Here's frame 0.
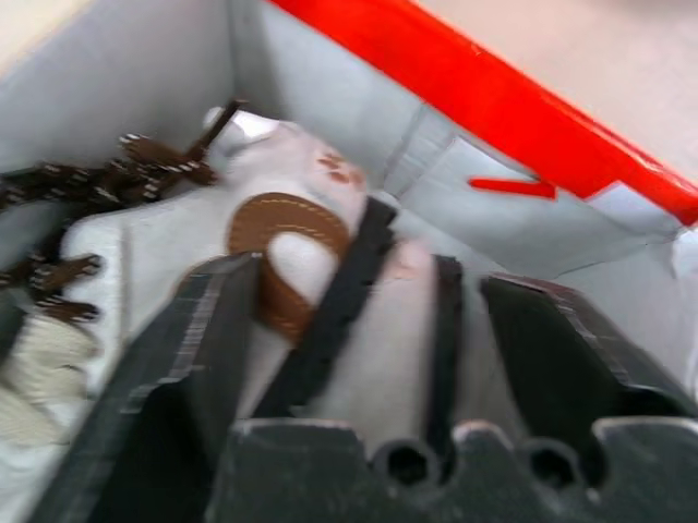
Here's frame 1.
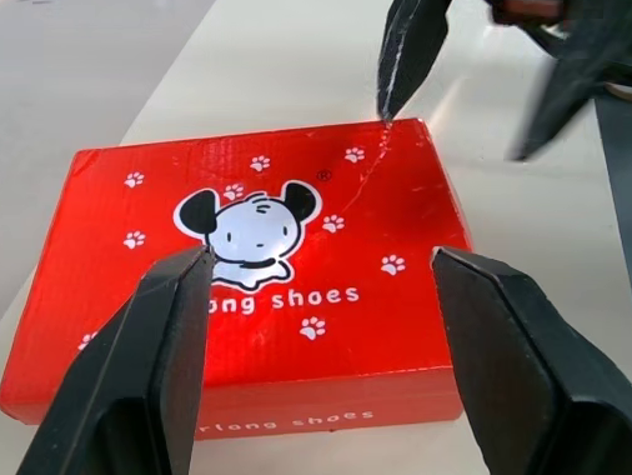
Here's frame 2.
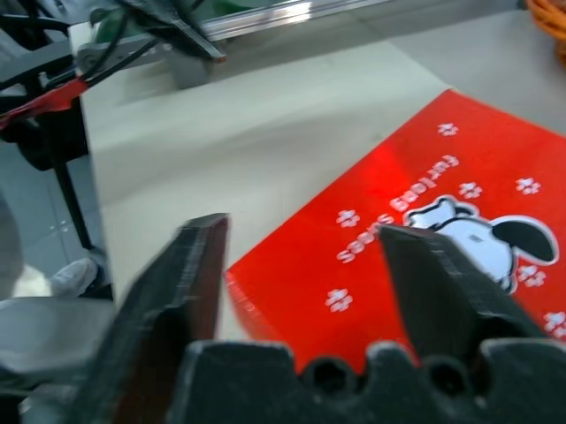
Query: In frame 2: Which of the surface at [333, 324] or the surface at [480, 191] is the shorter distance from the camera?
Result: The surface at [333, 324]
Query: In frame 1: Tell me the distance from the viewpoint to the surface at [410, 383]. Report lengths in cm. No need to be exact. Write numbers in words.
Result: Twenty centimetres
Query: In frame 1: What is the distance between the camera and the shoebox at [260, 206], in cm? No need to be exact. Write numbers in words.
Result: Twenty-five centimetres
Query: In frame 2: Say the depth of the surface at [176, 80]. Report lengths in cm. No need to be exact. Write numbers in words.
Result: Forty-one centimetres
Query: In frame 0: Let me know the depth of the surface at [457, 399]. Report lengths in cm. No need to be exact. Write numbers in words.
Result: Ten centimetres
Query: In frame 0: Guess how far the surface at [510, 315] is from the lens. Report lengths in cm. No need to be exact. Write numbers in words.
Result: Nine centimetres
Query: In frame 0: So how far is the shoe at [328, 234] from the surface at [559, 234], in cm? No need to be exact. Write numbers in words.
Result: Seven centimetres
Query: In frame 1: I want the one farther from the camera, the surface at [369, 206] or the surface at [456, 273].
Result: The surface at [369, 206]
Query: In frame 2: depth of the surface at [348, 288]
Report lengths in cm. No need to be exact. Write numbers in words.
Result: Seventeen centimetres
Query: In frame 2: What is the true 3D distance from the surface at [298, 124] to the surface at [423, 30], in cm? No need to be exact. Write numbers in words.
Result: Twenty-three centimetres
